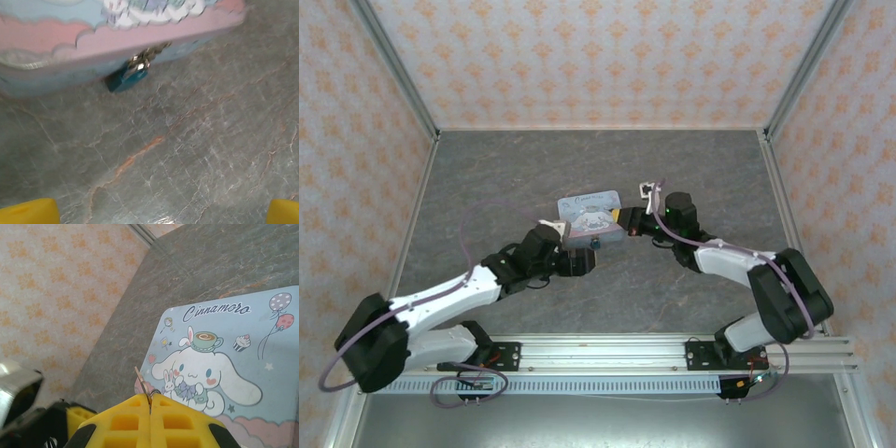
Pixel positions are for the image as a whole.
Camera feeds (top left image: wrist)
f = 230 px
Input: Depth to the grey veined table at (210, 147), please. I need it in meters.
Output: 0.234
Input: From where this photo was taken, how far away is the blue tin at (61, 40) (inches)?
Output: 4.2
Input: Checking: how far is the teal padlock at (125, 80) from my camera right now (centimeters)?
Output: 17.4
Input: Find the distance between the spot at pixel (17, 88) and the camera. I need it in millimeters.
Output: 140
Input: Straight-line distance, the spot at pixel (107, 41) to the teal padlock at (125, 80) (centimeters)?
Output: 5.7
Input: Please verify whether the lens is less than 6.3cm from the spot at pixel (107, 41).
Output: No
